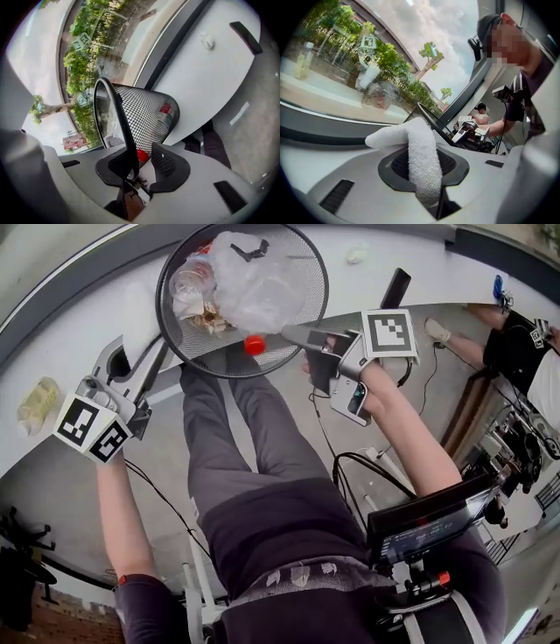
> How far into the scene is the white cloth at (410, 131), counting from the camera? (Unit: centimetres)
9.0 cm
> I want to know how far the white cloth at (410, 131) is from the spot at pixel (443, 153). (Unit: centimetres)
5.3 cm
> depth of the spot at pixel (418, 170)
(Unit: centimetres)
6.1 cm
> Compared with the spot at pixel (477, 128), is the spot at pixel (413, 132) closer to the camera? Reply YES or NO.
YES
